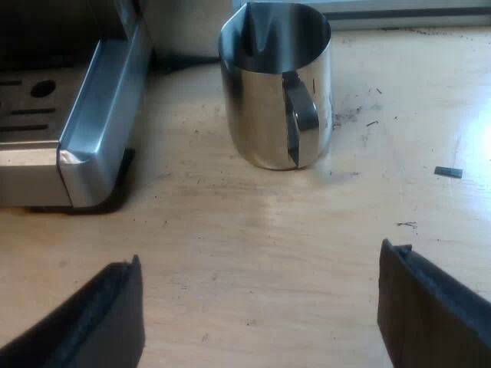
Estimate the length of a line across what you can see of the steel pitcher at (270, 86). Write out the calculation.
True size ≈ 7.0 cm
Opposite edges: (224, 87), (331, 85)
Apparent size = √((331 − 224)² + (87 − 85)²) = 107 px
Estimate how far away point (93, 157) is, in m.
0.31
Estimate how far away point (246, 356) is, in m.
0.27
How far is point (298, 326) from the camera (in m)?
0.28
